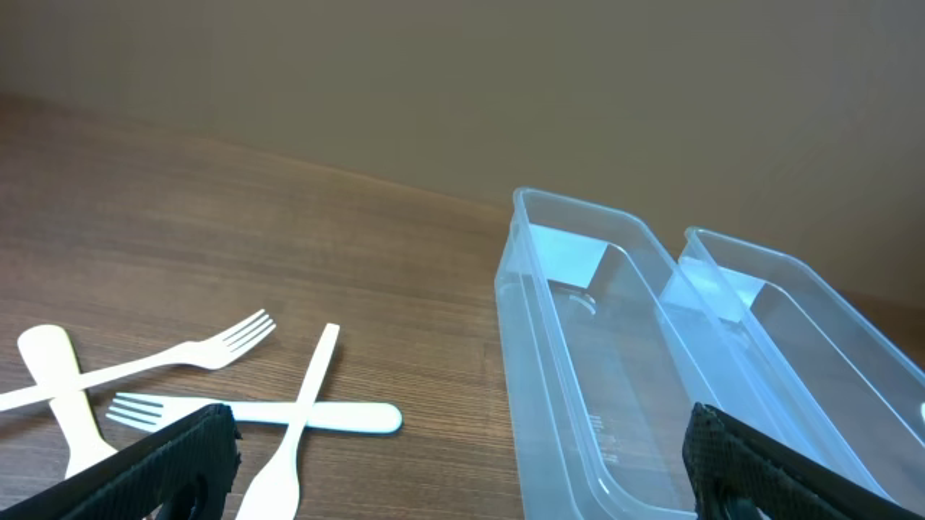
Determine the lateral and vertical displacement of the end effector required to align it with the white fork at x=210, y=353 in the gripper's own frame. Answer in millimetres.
Move 164 mm left and 114 mm down.

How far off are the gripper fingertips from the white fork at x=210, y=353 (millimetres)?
Estimated at 264 mm.

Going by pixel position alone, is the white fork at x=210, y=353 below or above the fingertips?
The white fork at x=210, y=353 appears above the fingertips in the photo.

